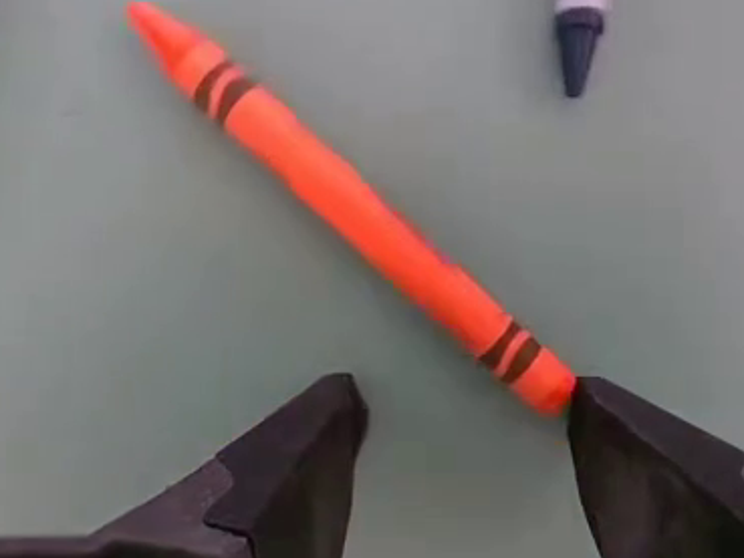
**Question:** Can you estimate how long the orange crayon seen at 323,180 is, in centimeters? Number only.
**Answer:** 8.8

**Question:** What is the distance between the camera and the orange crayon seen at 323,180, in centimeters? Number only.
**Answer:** 9.6

